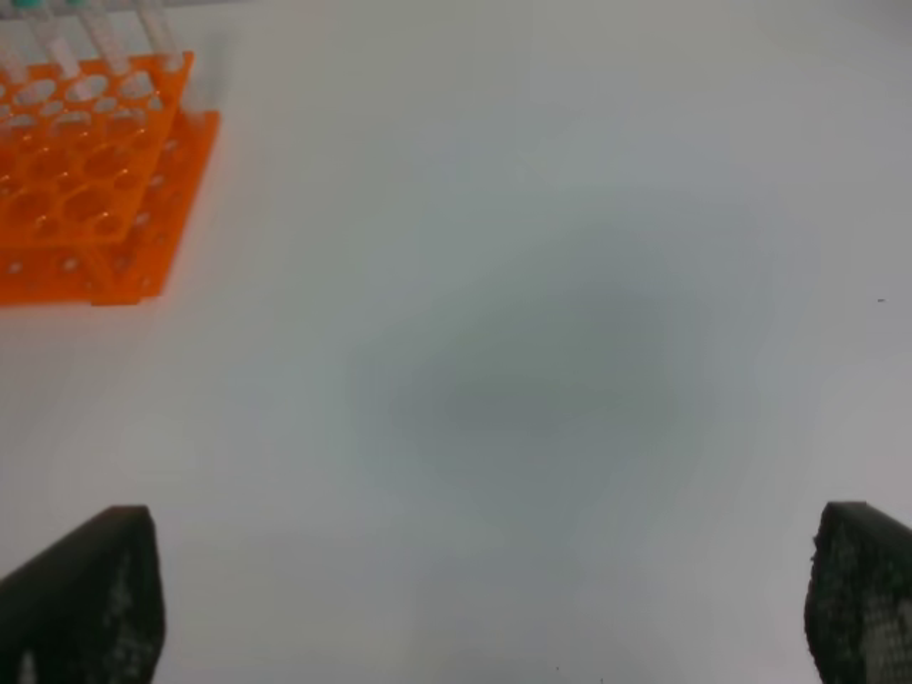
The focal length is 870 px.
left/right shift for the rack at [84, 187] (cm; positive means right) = -20
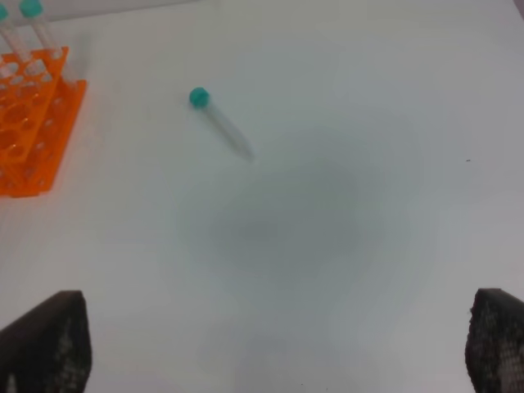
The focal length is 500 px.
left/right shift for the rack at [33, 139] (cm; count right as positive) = -21
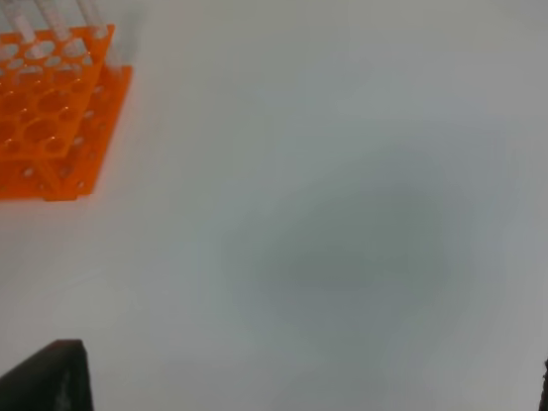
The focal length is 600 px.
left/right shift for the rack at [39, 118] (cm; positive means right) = -20
